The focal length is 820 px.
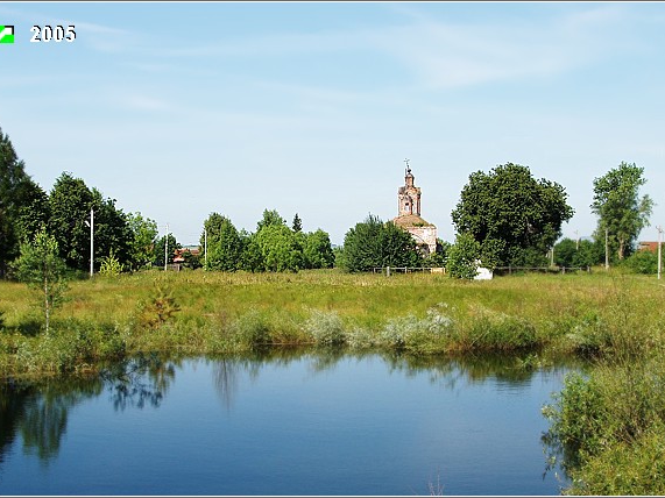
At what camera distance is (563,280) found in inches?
1721

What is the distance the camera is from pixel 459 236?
4661 cm

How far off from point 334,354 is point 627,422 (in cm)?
1543

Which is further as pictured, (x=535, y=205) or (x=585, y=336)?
(x=535, y=205)

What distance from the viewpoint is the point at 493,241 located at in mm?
54775

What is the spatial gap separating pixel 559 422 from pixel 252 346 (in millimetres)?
14369

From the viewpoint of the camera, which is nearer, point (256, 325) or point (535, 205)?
point (256, 325)

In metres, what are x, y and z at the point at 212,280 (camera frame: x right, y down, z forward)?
(-5.76, 1.54, 39.19)

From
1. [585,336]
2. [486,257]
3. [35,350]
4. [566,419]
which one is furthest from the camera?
[486,257]

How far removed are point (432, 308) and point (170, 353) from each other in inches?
389

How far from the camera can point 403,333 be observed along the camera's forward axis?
2888 centimetres

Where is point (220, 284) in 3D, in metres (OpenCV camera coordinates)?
(-5.13, 1.63, 37.44)

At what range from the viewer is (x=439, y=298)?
35.3 metres

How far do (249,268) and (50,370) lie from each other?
35.7 metres

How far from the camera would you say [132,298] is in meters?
33.0

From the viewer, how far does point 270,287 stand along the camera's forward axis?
36.3m

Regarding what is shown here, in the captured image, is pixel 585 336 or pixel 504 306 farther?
pixel 504 306

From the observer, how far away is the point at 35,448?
54.3 ft

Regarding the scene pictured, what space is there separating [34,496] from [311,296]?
2192 centimetres

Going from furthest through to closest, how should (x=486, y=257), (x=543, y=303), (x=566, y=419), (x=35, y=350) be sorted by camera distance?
(x=486, y=257), (x=543, y=303), (x=35, y=350), (x=566, y=419)

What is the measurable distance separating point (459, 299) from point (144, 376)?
15.7 m

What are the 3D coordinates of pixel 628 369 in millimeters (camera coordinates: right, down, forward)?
(4860, 1981, 13367)

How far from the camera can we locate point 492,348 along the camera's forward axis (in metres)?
28.8
